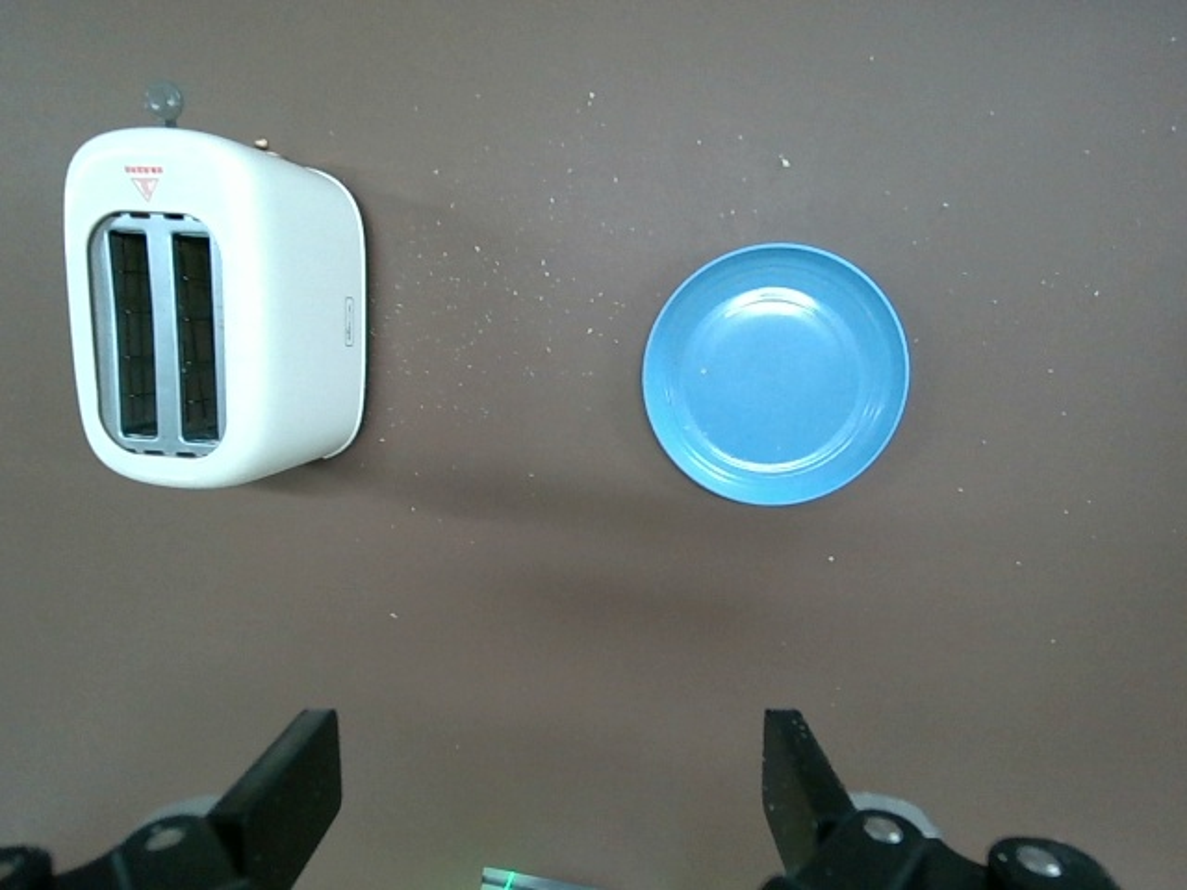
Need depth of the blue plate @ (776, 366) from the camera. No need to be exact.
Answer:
56cm
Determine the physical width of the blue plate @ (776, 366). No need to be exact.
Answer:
20cm
